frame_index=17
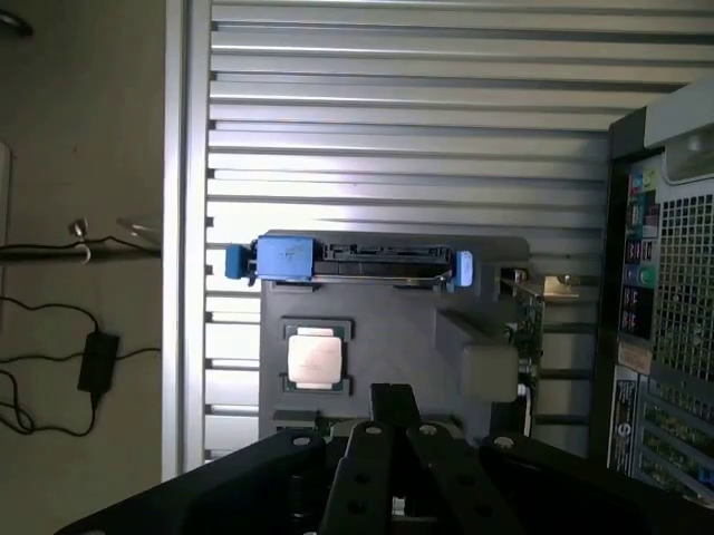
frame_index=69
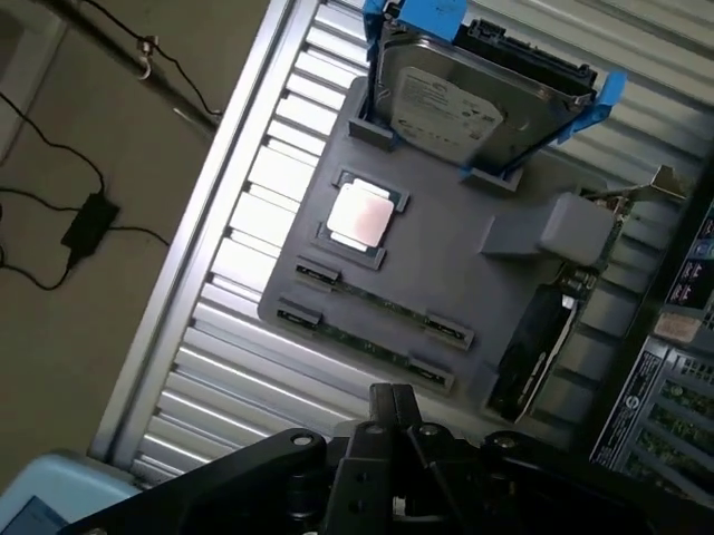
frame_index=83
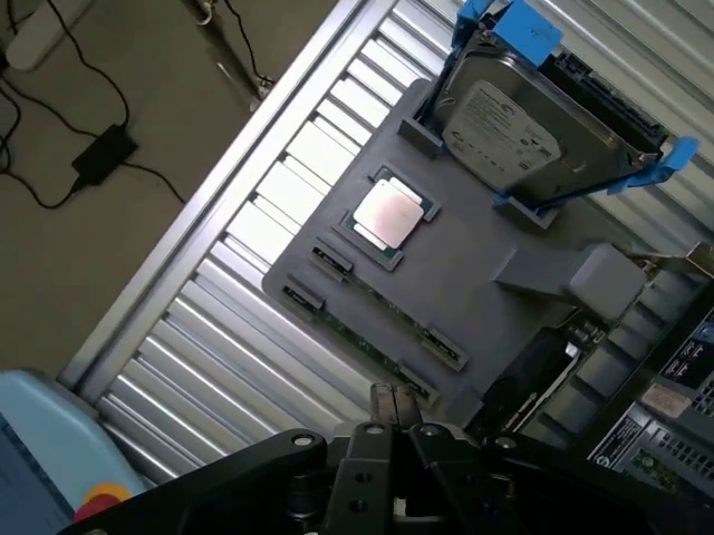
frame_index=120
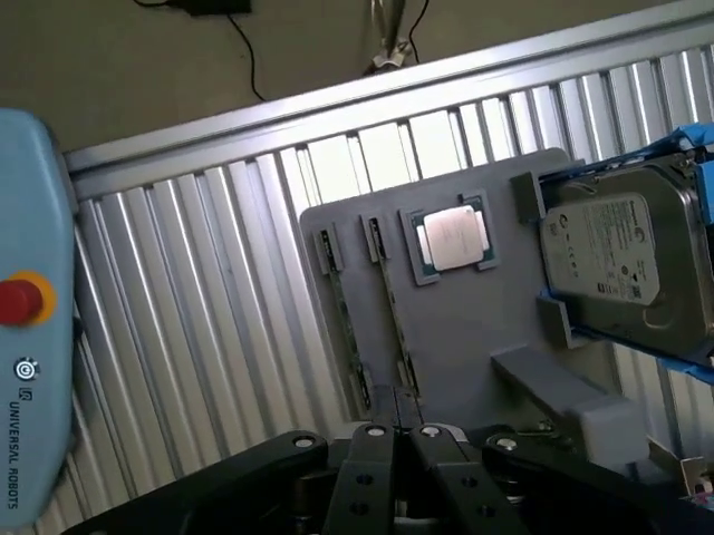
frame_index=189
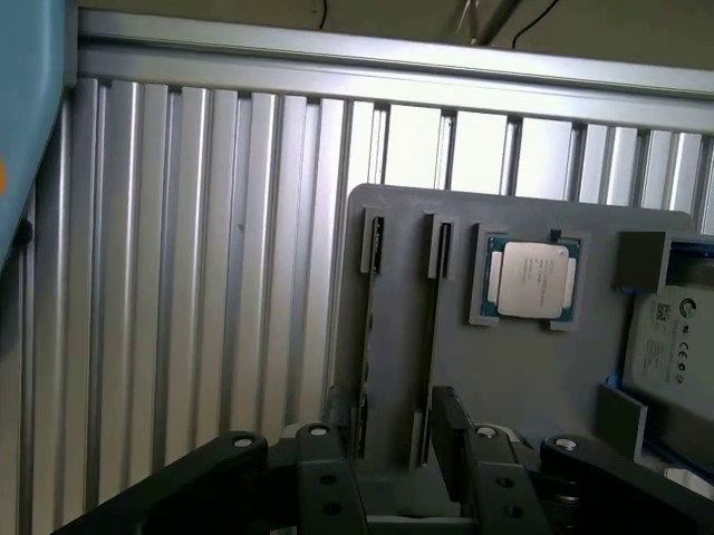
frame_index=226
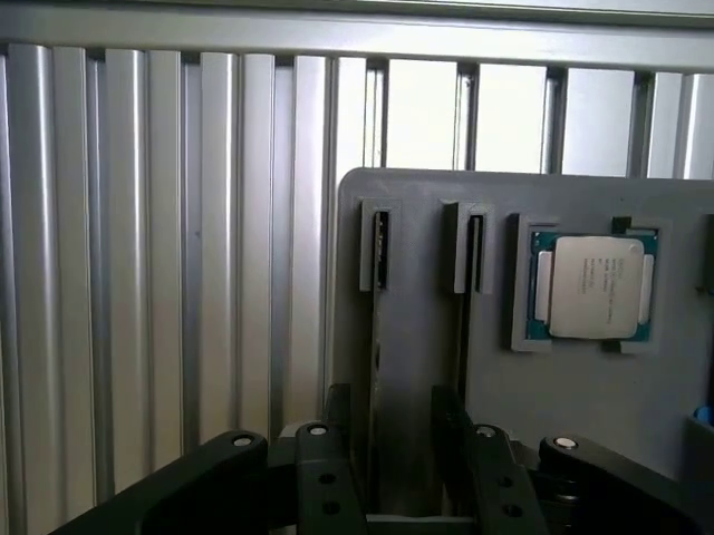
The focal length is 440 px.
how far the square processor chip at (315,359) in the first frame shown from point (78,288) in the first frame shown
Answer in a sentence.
I'd say 114.2 centimetres.

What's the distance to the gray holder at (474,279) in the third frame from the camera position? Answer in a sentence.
It's about 34.0 centimetres away.

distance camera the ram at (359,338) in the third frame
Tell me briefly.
Depth: 34.3 centimetres.

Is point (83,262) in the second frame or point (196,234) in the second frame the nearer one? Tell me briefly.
Looks like point (196,234) in the second frame.

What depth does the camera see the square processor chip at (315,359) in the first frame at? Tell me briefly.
Roughly 34.5 centimetres.

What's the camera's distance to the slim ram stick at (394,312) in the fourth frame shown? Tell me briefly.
32.8 centimetres, roughly.

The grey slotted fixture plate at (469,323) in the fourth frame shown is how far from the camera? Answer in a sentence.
The camera is 33.5 centimetres from the grey slotted fixture plate at (469,323) in the fourth frame shown.

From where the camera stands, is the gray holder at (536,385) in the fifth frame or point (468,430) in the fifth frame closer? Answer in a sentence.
That's point (468,430) in the fifth frame.

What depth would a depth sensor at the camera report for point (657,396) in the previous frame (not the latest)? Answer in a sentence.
The camera is 23.0 centimetres from point (657,396) in the previous frame (not the latest).

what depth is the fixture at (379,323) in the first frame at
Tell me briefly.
Approximately 35.6 centimetres.

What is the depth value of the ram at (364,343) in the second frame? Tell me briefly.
About 34.6 centimetres.

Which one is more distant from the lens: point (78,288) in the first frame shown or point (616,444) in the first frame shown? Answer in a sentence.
Point (78,288) in the first frame shown is further.

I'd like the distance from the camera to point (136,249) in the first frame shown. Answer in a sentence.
That's 120.0 centimetres.

